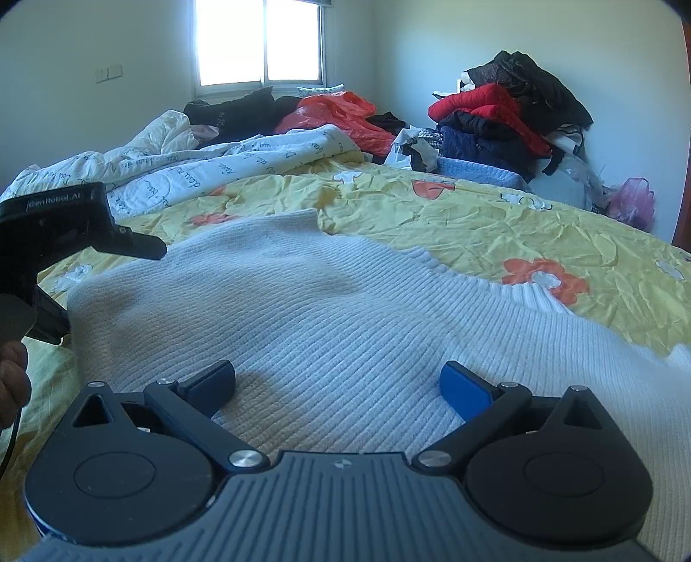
the point at (553, 223) z-depth (meters) = 0.38
Euclidean distance the point at (487, 76) to the point at (266, 127) (meters) = 1.28
distance camera to the point at (238, 43) (meters) = 1.66
Distance (the point at (577, 407), the point at (553, 223)) (meters) = 0.41
the point at (487, 76) vs the point at (577, 407) closest = point at (577, 407)
more distant of the point at (266, 127) / the point at (331, 63) = point at (331, 63)
depth to the point at (544, 140) (meters) = 1.32
